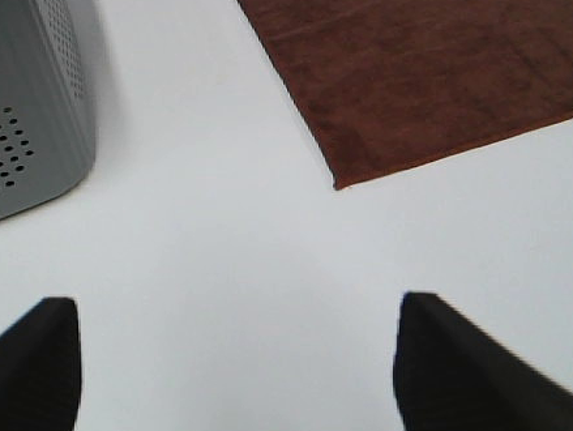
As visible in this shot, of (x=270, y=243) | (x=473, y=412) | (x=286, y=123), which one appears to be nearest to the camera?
(x=473, y=412)

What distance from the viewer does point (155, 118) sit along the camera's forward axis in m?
0.511

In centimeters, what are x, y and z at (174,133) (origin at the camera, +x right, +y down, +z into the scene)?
(-8.9, -6.4, 50.1)

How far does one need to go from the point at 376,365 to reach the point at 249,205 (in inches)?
5.51

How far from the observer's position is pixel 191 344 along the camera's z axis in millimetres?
393

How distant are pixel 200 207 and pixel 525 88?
26.9 cm

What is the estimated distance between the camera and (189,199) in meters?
0.461

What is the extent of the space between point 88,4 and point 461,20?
35.1 centimetres

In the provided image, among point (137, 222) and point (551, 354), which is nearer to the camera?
point (551, 354)

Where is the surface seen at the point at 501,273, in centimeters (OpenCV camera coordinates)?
(13.3, 3.5, 41.7)

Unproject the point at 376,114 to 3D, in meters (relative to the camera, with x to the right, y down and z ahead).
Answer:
(0.070, -0.079, 0.503)

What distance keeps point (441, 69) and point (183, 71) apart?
215mm

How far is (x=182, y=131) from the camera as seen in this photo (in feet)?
1.644

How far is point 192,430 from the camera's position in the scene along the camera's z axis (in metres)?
0.363

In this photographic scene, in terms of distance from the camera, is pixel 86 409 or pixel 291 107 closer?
pixel 86 409

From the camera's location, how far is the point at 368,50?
1.801 feet

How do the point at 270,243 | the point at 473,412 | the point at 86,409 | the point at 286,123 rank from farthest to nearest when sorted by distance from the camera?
the point at 286,123 > the point at 270,243 > the point at 86,409 > the point at 473,412

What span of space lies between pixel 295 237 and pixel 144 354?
12.5 centimetres

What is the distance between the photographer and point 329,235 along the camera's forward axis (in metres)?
0.438

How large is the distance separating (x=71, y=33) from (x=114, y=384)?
0.935 feet

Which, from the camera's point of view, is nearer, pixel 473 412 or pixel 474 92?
pixel 473 412

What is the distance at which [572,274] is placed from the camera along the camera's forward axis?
1.363ft

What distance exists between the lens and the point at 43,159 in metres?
0.422
